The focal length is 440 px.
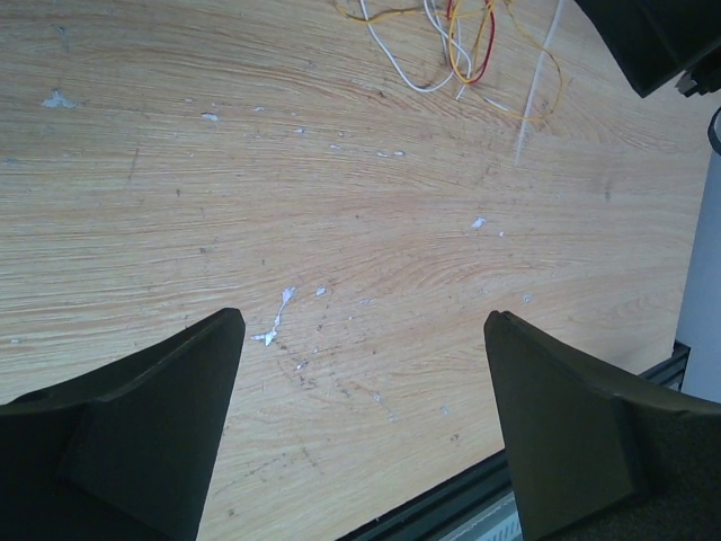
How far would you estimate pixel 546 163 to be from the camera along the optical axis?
41.7cm

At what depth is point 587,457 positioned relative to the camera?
0.079 metres

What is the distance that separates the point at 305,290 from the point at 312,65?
0.137m

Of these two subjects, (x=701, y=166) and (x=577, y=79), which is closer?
(x=577, y=79)

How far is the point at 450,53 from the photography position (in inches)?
12.57

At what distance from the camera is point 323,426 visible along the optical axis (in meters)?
0.321

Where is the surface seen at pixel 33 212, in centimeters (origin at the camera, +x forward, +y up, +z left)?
(19.5, 2.7, 14.6)

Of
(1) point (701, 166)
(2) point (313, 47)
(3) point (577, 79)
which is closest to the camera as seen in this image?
(2) point (313, 47)

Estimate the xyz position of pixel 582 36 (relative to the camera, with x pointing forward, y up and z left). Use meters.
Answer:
(0.411, 0.222, -0.210)

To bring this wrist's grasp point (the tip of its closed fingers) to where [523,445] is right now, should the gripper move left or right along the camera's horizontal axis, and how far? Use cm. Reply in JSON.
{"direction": "right", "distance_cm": 4.8}

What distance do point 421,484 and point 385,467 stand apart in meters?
0.058

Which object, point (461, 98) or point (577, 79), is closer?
point (461, 98)

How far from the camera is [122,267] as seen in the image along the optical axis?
0.221 m

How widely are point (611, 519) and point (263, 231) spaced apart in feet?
0.729

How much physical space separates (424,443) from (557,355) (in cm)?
32.6

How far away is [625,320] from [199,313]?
0.571 meters

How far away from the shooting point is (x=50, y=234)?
20.0 cm

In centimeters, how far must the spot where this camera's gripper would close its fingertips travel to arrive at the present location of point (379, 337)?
18.9

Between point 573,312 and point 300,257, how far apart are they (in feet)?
1.205

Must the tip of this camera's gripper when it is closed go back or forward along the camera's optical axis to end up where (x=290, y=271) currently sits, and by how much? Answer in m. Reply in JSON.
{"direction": "forward", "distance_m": 0.129}

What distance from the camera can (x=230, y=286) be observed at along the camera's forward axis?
257 millimetres

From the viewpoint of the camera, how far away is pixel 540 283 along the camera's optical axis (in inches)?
17.80

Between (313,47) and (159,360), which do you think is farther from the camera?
(313,47)

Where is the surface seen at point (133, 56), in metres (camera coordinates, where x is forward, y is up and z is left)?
(0.206, 0.101, 0.107)

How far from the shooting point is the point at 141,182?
21.9cm

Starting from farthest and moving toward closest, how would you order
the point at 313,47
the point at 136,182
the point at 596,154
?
1. the point at 596,154
2. the point at 313,47
3. the point at 136,182

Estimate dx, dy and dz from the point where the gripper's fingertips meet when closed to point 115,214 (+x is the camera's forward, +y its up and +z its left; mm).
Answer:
(65, 46, 113)
